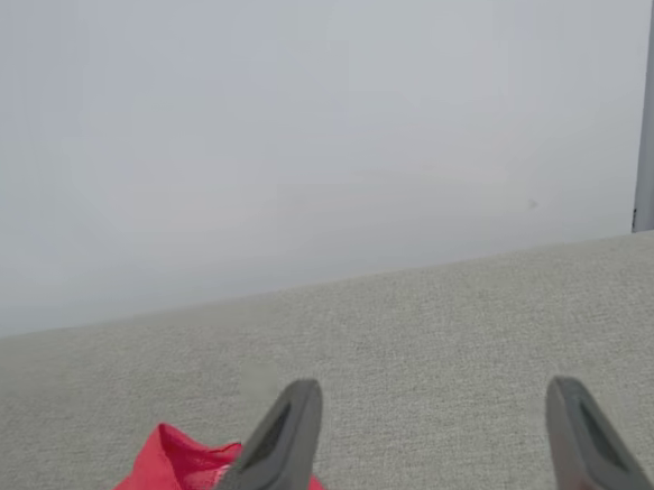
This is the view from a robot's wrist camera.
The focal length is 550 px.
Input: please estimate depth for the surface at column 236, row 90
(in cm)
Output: 51.1
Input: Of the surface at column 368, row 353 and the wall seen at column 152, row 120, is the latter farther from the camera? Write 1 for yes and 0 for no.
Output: 1
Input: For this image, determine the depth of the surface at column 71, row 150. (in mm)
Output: 544
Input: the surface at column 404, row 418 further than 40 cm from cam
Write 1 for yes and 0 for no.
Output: 0
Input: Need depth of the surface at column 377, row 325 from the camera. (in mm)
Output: 355
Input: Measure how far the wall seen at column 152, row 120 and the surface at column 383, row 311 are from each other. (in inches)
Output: 11.3
